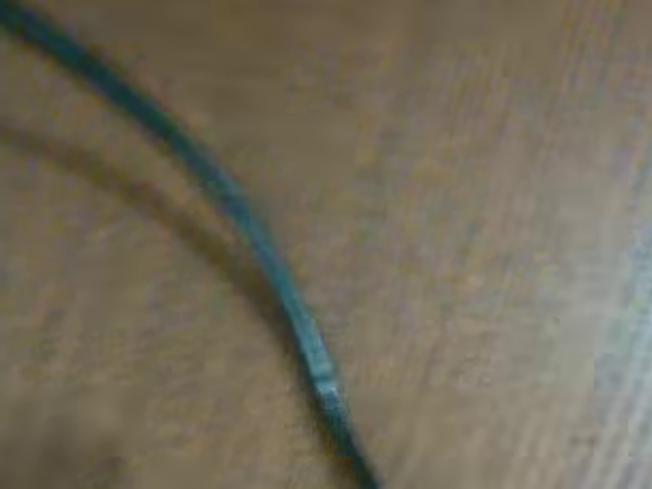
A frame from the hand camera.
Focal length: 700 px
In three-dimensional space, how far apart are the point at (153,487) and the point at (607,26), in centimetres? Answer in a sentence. Going straight from the point at (153,487) to the point at (607,26) covers 15.5 centimetres.
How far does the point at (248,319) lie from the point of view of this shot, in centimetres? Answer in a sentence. Relative to the camera, the point at (248,319) sits at a depth of 16.7 centimetres.
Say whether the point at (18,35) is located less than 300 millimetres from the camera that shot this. yep
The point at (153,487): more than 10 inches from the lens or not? nope
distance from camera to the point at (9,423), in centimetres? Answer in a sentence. In this image, the depth of the point at (9,423) is roughly 16.9 centimetres.
